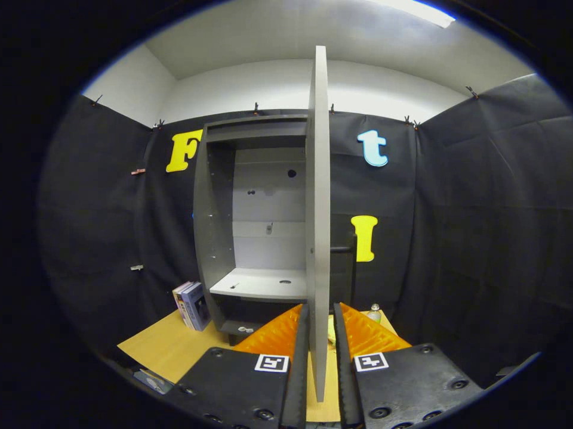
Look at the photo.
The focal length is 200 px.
Operator: Which one's nearer, the tall grey cabinet at pixel x=216, y=209 or the surface at x=426, y=232?
A: the tall grey cabinet at pixel x=216, y=209
B: the surface at x=426, y=232
Robot: A
Operator: Which one's nearer, the surface at x=232, y=342 or the surface at x=239, y=313?
A: the surface at x=239, y=313
B: the surface at x=232, y=342
Robot: B
Operator: Which one's nearer, the surface at x=234, y=198 or the surface at x=345, y=198?
A: the surface at x=345, y=198
B: the surface at x=234, y=198
Robot: B
